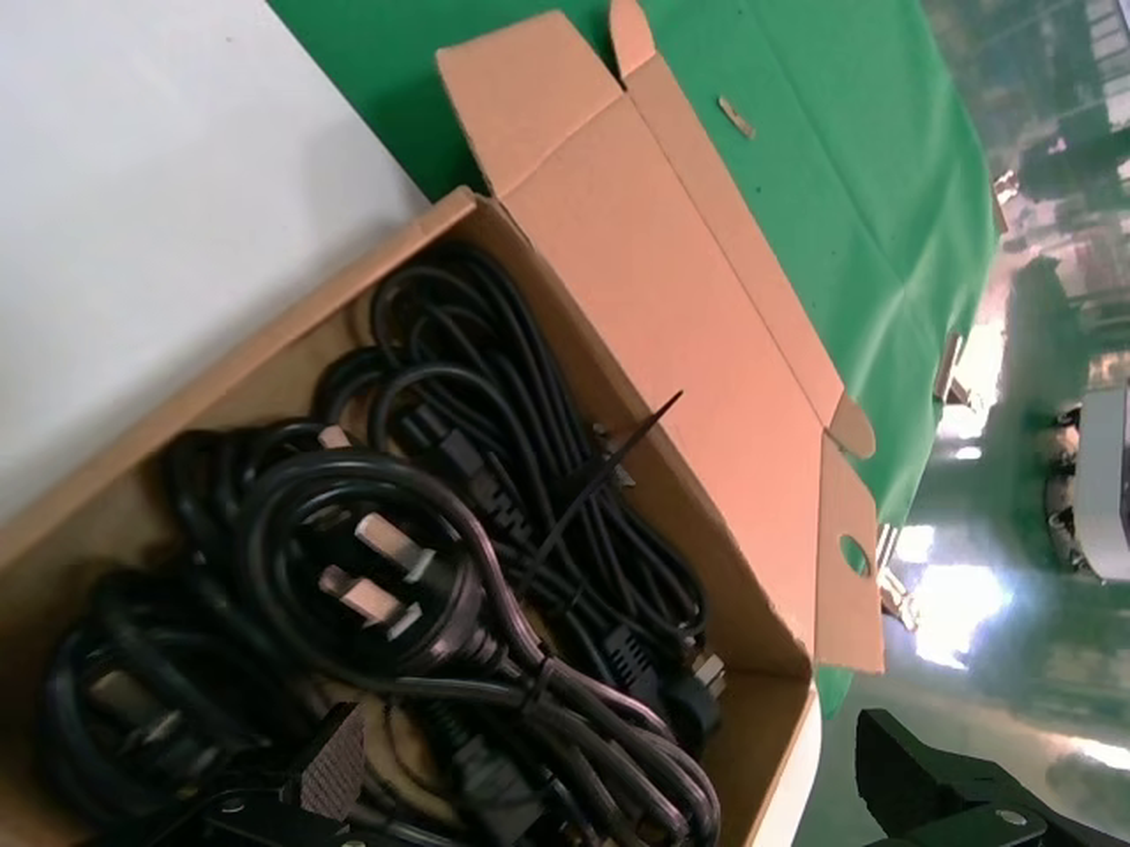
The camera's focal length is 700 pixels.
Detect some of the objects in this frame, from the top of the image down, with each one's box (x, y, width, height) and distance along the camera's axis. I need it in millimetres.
1. open cardboard box: [0, 0, 883, 845]; 328 mm
2. black power cable: [314, 244, 392, 419]; 242 mm
3. black power cable: [237, 448, 482, 395]; 225 mm
4. black power cable: [41, 570, 273, 256]; 164 mm

